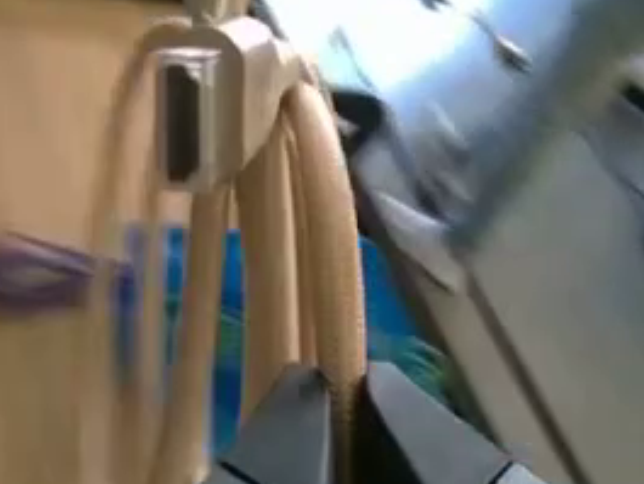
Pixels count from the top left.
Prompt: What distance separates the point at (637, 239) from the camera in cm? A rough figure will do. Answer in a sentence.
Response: I'd estimate 285 centimetres.

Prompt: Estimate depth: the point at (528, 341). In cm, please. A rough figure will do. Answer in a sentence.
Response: The depth is 211 centimetres.

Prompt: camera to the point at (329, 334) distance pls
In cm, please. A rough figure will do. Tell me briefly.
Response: Looks like 10 centimetres.

